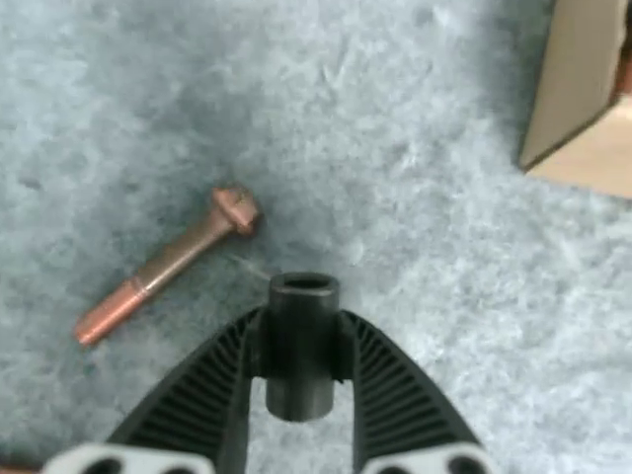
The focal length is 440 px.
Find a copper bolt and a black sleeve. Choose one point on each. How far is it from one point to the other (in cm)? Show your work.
Copper bolt: pixel (168, 267), depth ≈ 15.0 cm
Black sleeve: pixel (302, 296), depth ≈ 11.3 cm
Gap in the image plane ≈ 4.7 cm
Depth gap = 15.0 − 11.3 = 3.7 cm
Total distance = √(gap in the image plane² + depth gap²) = √(4.7² + 3.7²) = 6.0 cm
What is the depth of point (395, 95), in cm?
16.2
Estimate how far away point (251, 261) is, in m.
0.16
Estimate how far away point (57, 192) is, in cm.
16.3
